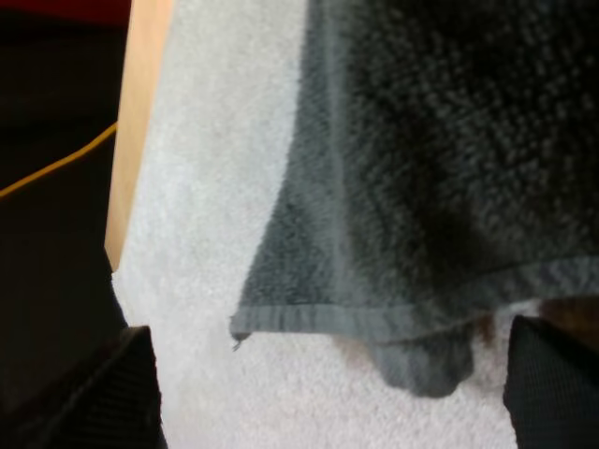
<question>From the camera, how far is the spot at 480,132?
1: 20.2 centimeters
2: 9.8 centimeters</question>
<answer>2</answer>
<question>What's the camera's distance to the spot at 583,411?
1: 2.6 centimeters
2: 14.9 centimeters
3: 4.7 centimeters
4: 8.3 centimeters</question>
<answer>4</answer>
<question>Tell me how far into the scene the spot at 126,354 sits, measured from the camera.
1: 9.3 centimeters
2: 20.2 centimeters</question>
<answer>1</answer>
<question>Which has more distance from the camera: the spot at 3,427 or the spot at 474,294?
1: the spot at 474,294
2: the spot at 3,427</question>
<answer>1</answer>
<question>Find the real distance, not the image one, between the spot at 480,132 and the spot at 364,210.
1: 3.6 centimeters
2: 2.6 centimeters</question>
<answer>2</answer>
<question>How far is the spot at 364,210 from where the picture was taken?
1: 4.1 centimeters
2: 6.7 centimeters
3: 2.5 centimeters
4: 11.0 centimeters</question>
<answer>4</answer>
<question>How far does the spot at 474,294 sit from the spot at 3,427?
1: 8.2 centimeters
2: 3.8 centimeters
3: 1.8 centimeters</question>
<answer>1</answer>
